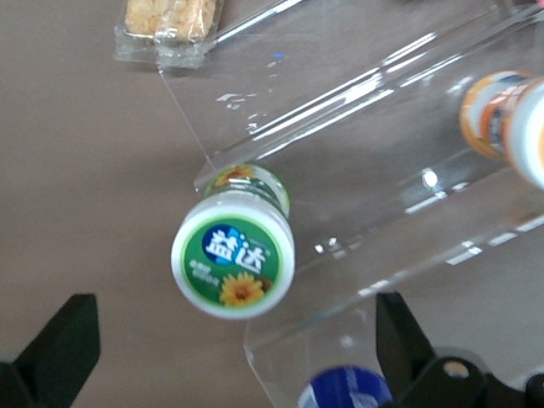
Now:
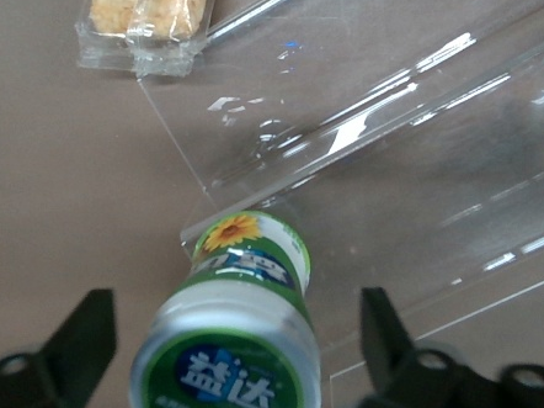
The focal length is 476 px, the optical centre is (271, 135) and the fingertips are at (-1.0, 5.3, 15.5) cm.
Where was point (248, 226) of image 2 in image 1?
[245, 172]
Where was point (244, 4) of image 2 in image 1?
[243, 15]
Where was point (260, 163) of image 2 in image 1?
[251, 138]
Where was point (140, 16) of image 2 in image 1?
[166, 22]
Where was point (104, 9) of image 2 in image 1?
[136, 16]
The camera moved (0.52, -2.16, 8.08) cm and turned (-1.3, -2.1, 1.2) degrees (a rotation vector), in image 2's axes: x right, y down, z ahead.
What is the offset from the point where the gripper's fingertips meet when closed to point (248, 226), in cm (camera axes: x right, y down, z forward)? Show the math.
Match in image 1: (245, 172)
Lens distortion: small
Corrected for the turn = (245, 172) rotated by (1.3, 2.1, -1.2) degrees = (263, 161)
Parallax in y = 161 - 226 = -65 px
Pixels from centre = 161 - 135 = 26 px
Depth = (focal length · move down - pixels from centre · move ahead) / parallax = (476 · (-2.16) - 26 · 8.08) / (-65) = (-1028.16 - 210.08) / (-65) = -1238.24 / (-65) = 19.0 cm
Right of the camera = (x - centre x) · depth / focal length = (248 - 271) · 19.0 / 476 = -0.9 cm
Down from the camera = (y - centre y) · depth / focal length = (226 - 135) · 19.0 / 476 = 3.6 cm
From the fingertips = (right, down, depth) - fingertips = (-0.9, 3.6, 19.0) - (-1.0, 5.3, 15.5) = (0.1, -1.7, 3.5) cm
Between the fingers? no
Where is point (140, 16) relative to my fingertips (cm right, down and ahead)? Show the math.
Match in image 1: (166, 22)
Lens distortion: small
Corrected for the turn = (166, 22) rotated by (1.3, 2.1, -1.2) degrees = (181, 13)
Parallax in x = 181 - 140 = 41 px
Pixels from centre = 181 - 271 = -90 px
Depth = (focal length · move right - pixels from centre · move ahead) / parallax = (476 · 0.52 - (-90) · 8.08) / 41 = (247.52 - (-727.2)) / 41 = 974.72 / 41 = 23.8 cm
Right of the camera = (x - centre x) · depth / focal length = (140 - 271) · 23.8 / 476 = -6.6 cm
Down from the camera = (y - centre y) · depth / focal length = (16 - 135) · 23.8 / 476 = -6.0 cm
From the fingertips = (right, down, depth) - fingertips = (-6.6, -6.0, 23.8) - (-1.0, 5.3, 15.5) = (-5.6, -11.3, 8.3) cm
Between the fingers? no
